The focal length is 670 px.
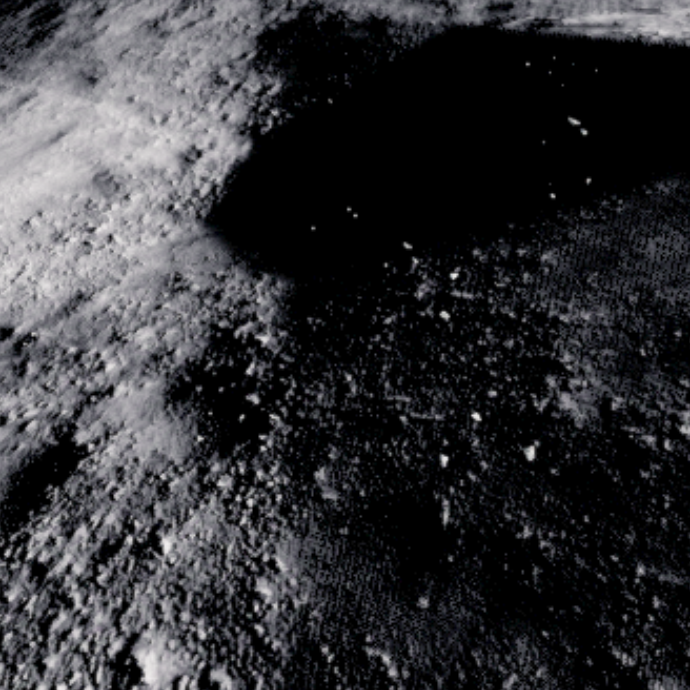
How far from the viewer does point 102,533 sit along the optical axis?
10.0 ft

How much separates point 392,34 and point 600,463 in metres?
9.05

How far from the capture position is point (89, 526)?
10.2ft

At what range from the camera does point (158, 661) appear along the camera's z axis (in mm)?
2436

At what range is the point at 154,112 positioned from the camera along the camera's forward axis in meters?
9.50

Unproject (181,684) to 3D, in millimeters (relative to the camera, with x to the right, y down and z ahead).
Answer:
(-555, 1121, 2345)

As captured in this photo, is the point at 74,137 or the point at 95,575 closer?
the point at 95,575

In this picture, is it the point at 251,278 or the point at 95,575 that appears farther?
the point at 251,278

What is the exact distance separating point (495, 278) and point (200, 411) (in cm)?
189

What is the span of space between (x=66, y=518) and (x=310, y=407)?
1.30 meters

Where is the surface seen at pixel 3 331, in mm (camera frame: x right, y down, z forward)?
(-2811, -131, 5375)

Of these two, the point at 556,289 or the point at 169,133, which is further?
the point at 169,133

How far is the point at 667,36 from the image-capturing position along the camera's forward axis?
19.9ft

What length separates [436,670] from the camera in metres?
2.15

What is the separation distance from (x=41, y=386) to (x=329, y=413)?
2133 millimetres

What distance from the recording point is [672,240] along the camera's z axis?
367cm

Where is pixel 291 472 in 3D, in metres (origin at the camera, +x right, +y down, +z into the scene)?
(-0.26, 0.58, 3.22)

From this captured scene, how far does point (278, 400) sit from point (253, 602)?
4.42 ft

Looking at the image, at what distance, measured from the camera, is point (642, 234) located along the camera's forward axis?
384 centimetres

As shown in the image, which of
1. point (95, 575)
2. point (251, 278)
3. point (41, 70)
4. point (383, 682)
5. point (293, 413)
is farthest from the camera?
point (41, 70)

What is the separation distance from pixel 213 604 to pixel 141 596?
31 cm

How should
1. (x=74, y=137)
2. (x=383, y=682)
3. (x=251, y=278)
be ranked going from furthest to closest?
1. (x=74, y=137)
2. (x=251, y=278)
3. (x=383, y=682)

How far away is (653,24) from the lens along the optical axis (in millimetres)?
6918
